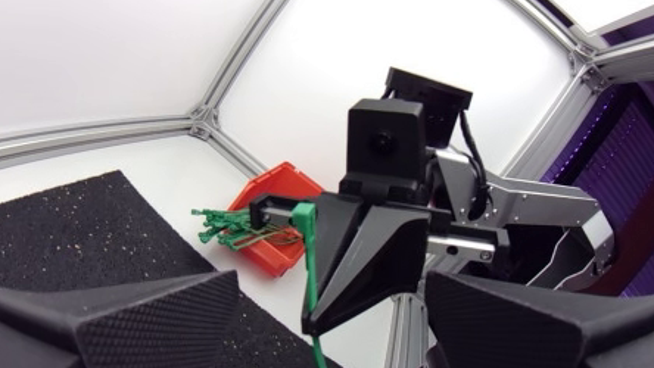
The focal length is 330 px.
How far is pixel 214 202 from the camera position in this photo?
2.132 feet

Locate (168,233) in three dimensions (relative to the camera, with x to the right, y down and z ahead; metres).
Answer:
(-0.249, 0.077, 0.480)

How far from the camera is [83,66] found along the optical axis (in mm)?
426

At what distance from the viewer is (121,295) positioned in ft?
0.204

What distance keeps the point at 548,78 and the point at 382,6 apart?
1.429ft

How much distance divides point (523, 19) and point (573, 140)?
6.827 ft

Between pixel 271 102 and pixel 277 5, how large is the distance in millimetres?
252

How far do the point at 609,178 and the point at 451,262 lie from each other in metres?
2.269

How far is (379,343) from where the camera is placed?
1.943 feet

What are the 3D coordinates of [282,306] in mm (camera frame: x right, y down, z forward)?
(-75, 204, 525)

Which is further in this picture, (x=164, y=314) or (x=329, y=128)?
(x=329, y=128)

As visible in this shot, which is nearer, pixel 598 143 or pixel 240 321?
pixel 240 321

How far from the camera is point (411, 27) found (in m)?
0.699

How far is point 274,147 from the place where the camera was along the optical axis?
0.842 meters

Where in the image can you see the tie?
(308, 237)

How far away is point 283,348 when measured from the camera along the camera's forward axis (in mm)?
438

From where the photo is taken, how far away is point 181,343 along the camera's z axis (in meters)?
0.077

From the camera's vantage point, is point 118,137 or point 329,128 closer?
point 118,137
